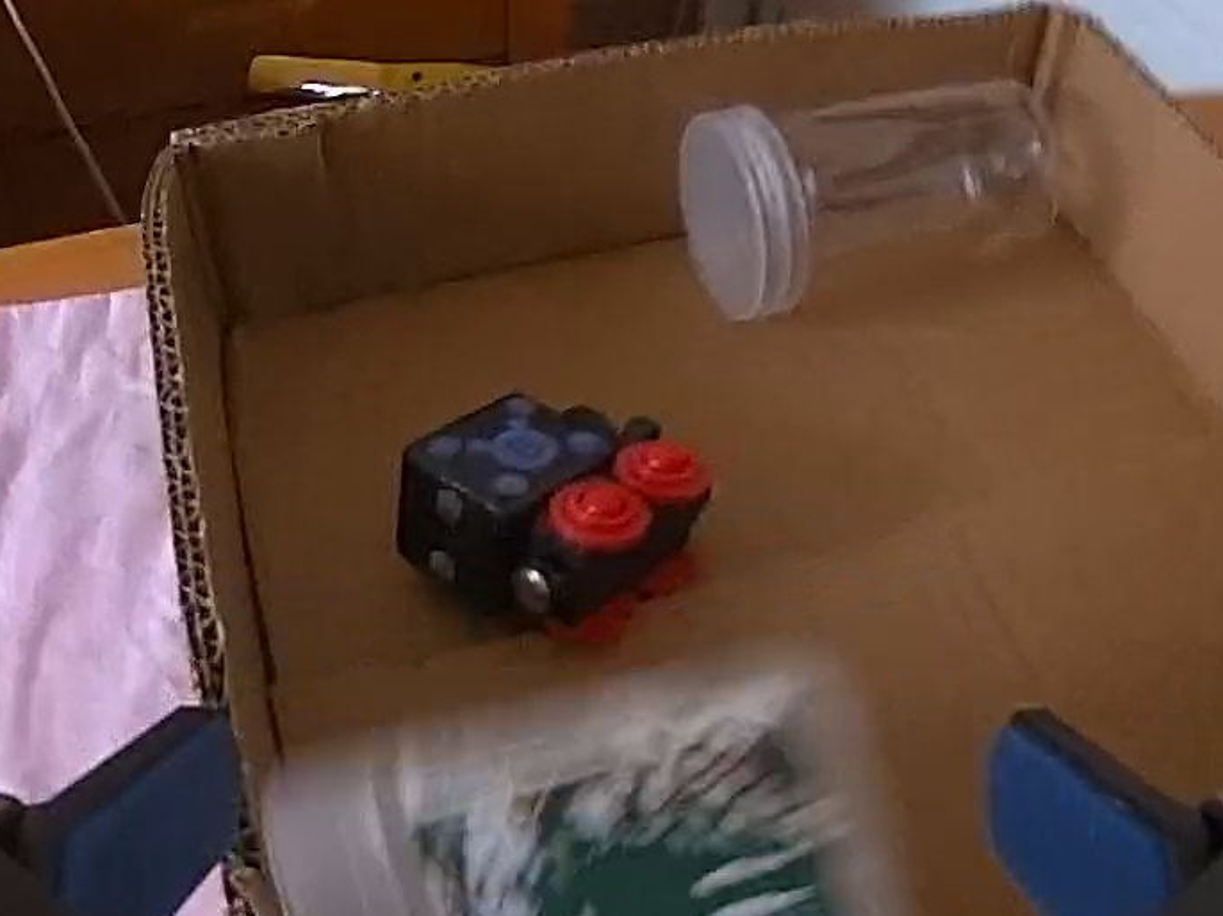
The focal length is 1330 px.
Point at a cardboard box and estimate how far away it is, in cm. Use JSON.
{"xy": [1131, 474], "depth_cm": 30.1}
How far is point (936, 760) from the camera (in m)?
0.250
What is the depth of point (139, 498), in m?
0.303
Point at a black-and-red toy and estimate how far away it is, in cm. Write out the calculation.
Pixel: (546, 514)
Edges: (400, 486), (688, 547)
Span in pixels = √((688 − 400)² + (547 − 486)²) = 294 px
Physical span ≈ 6.0 cm
Distance from the camera = focal length × physical span ÷ span in pixels = 1330 × 6.0 ÷ 294 = 27.1 cm
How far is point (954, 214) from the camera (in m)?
0.338
